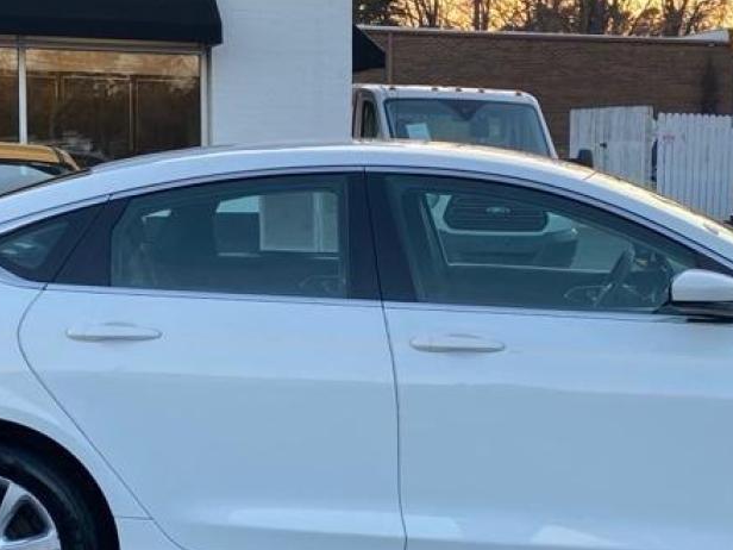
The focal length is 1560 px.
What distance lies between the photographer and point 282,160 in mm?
4923

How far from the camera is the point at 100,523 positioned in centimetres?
476

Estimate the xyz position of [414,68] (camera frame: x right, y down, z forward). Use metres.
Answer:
(1.22, -5.13, 39.14)

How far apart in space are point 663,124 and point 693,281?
23.8 m

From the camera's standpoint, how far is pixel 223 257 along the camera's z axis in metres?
4.82

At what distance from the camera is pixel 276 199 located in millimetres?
4866

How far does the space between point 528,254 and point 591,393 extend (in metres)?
0.49

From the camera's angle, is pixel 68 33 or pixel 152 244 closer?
pixel 152 244

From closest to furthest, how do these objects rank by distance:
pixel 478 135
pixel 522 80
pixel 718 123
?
pixel 478 135 < pixel 718 123 < pixel 522 80

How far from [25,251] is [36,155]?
17.1ft

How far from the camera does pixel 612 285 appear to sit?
4.71 m

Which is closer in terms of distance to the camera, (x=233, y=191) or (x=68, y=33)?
(x=233, y=191)

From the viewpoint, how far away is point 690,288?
450 centimetres

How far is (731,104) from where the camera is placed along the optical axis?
4264 centimetres

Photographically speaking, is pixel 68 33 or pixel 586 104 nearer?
pixel 68 33

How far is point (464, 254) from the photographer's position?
4.80m

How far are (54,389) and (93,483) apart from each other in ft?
1.03

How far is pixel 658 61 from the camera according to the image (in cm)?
4128

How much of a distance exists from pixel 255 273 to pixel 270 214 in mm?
189

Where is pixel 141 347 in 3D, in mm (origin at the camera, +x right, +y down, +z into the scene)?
(-667, 215, 4679)

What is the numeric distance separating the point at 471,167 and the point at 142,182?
1024 millimetres

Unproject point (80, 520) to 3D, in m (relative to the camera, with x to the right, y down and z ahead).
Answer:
(-0.85, 0.73, 4.68)

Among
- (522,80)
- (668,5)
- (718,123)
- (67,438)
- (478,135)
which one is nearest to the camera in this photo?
(67,438)
